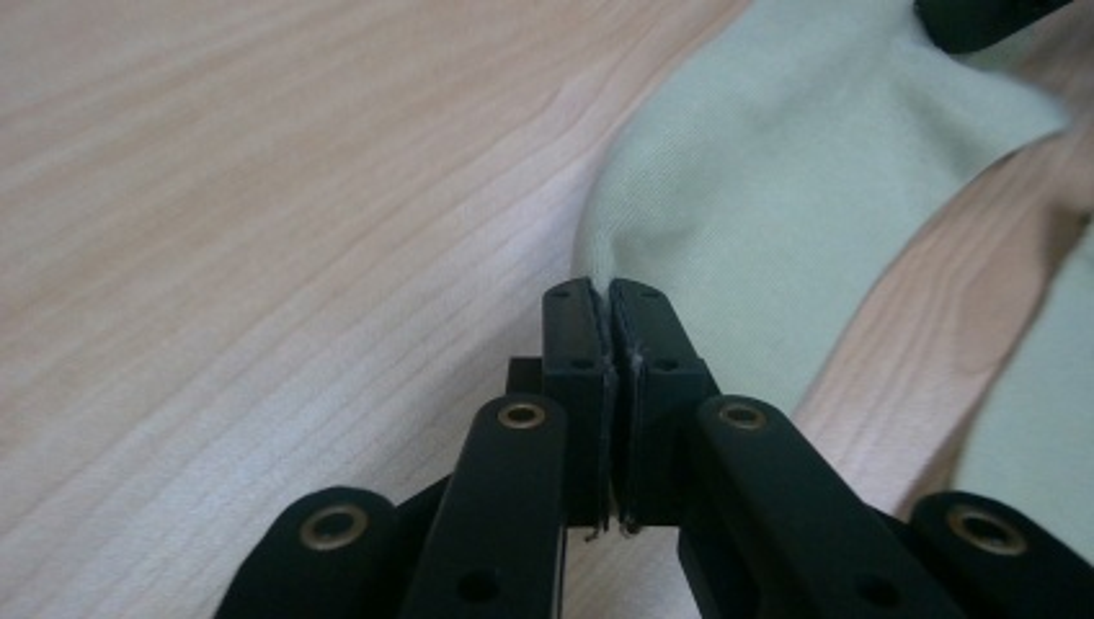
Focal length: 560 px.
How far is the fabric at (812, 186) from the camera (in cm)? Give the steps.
Physical size ≈ 7.1 cm
Edge pixels: (685, 66), (889, 259)
Apparent size = √((889 - 685)² + (259 - 66)²) = 281 px
Distance = focal length × physical size / apparent size = 560 × 7.1 / 281 = 14.1 cm
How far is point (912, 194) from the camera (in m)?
0.152
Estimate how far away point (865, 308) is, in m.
0.136
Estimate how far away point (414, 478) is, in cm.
11.8
